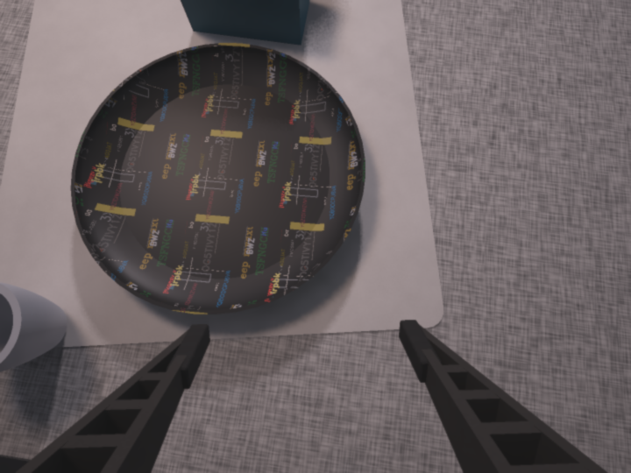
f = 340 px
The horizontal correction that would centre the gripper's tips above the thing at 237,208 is 122 millimetres.
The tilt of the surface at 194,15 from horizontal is 90 degrees.
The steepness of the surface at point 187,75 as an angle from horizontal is 29 degrees.
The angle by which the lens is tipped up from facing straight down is 14 degrees.
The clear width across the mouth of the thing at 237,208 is 192 millimetres.
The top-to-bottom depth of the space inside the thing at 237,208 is 16 millimetres.
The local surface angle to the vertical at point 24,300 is 4 degrees.
